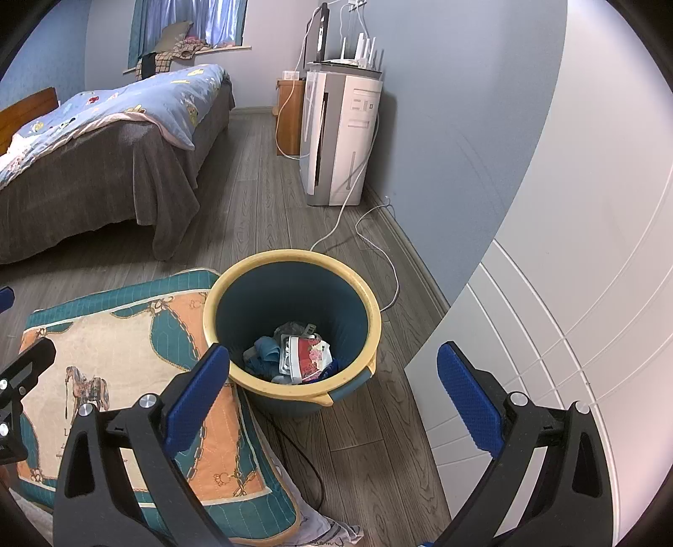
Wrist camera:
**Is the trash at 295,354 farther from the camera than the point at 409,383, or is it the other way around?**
The point at 409,383 is further.

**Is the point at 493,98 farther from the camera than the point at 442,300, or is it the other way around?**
The point at 442,300 is further.

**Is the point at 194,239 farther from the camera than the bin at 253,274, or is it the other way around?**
The point at 194,239 is further.

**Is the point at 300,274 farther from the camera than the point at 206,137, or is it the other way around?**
The point at 206,137 is further.

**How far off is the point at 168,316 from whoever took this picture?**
It's about 34.9 cm away.

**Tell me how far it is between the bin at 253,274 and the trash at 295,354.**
Roughly 16.2 cm in a straight line.

